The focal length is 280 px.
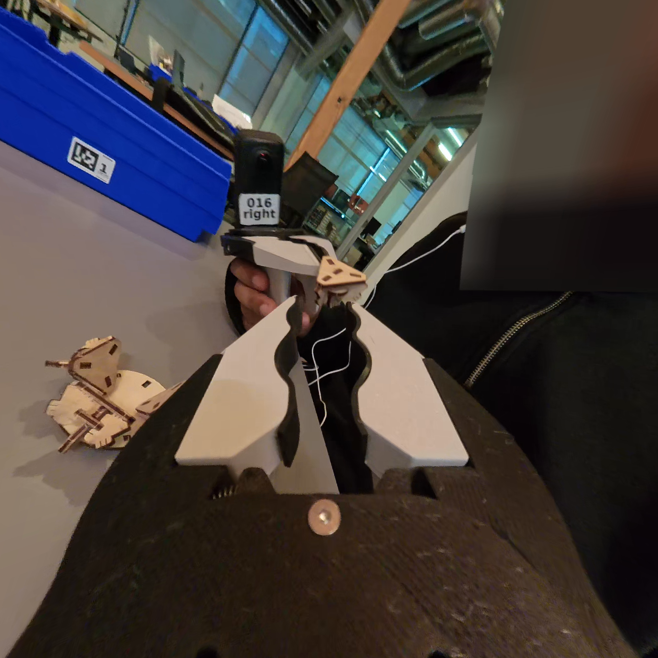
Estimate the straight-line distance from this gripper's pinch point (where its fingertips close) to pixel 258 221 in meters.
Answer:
0.175

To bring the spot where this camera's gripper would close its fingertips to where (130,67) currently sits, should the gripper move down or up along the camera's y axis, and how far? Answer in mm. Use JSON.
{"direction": "up", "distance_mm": 1346}

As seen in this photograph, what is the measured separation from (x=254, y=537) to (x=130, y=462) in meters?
0.036

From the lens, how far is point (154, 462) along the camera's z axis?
2.47 inches

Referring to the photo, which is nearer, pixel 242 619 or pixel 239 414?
pixel 242 619

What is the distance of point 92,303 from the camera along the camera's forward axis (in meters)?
0.204

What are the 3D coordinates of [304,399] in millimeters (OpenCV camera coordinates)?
(-24, 70, 274)

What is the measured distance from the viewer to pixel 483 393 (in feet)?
0.733

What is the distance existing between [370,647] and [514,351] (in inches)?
8.99

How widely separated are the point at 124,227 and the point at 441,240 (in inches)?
14.34

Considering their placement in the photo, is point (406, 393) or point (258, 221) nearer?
point (406, 393)

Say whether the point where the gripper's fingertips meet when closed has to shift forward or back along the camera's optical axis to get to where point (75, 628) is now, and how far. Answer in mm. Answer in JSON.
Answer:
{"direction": "back", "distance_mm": 114}

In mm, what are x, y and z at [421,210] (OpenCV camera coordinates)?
(973, -1248, 2918)

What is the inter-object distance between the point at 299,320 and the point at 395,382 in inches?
1.89

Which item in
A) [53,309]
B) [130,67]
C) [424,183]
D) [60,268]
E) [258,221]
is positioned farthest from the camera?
[424,183]

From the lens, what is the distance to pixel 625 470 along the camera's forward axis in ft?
0.510

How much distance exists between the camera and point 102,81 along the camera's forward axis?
0.417m

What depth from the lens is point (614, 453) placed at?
16.1cm

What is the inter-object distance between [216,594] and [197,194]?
0.416 meters

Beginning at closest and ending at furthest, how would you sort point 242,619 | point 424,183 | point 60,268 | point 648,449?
point 242,619 → point 648,449 → point 60,268 → point 424,183

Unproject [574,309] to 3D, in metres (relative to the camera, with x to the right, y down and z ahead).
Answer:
(0.186, -0.015, 0.210)

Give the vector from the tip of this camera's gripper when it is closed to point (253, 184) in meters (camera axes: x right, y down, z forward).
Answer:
(-0.070, -0.120, 0.104)

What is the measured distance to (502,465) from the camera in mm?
62

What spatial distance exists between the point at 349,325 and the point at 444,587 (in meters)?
0.097

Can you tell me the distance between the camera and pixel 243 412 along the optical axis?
0.244ft

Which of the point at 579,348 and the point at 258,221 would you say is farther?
the point at 258,221

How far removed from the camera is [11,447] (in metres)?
0.119
